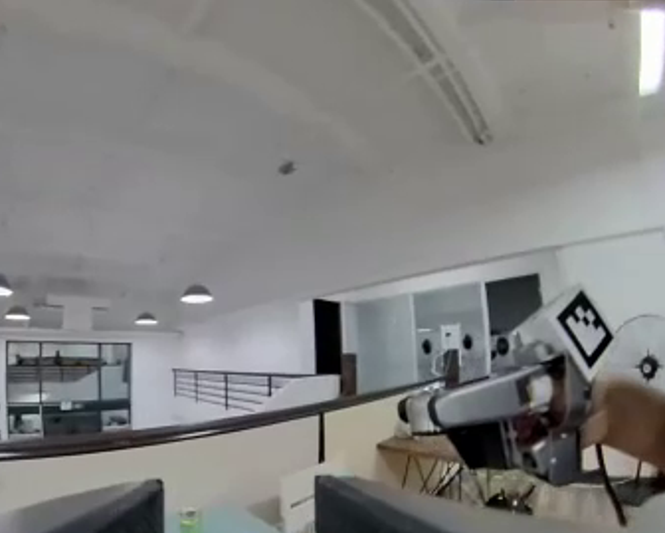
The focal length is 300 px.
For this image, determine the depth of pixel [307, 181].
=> 4.060m
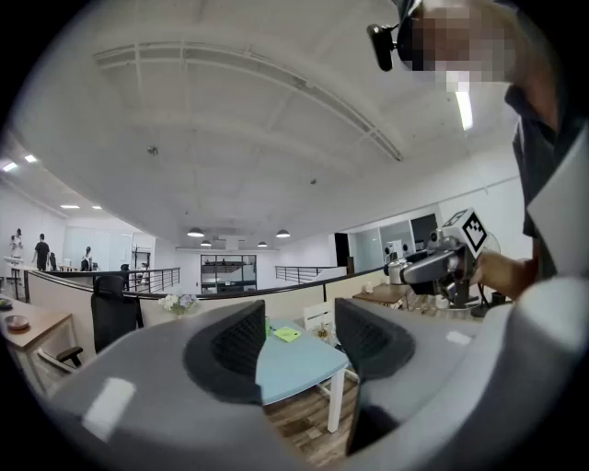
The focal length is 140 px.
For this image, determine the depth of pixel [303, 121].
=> 2.089m
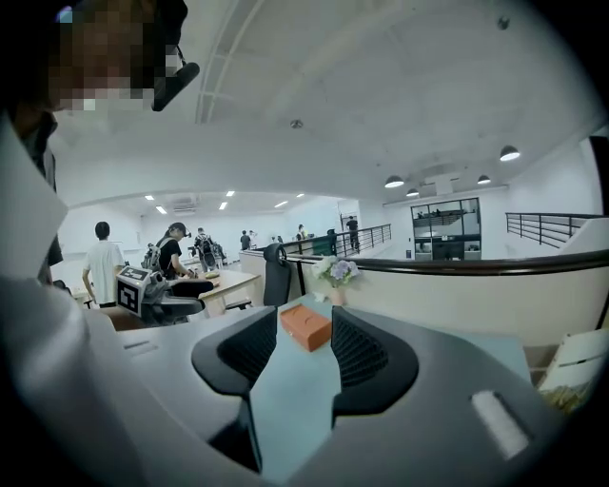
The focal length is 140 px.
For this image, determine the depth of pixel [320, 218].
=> 5.829m
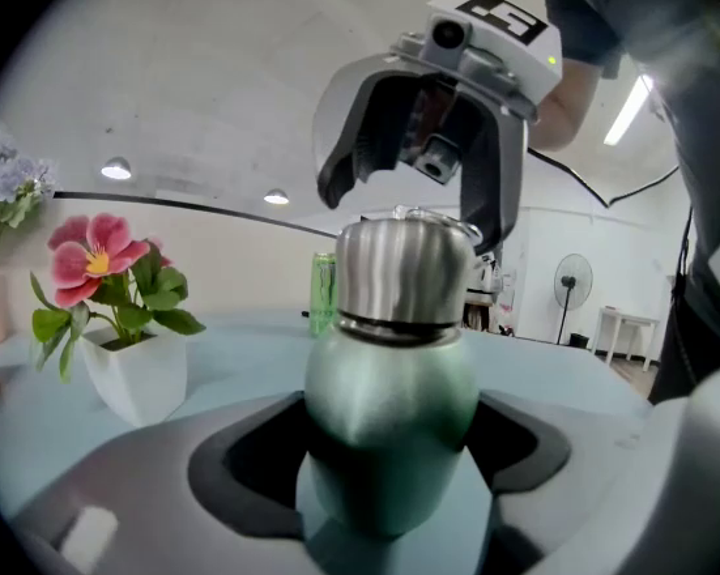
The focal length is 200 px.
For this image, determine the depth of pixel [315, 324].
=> 0.320m
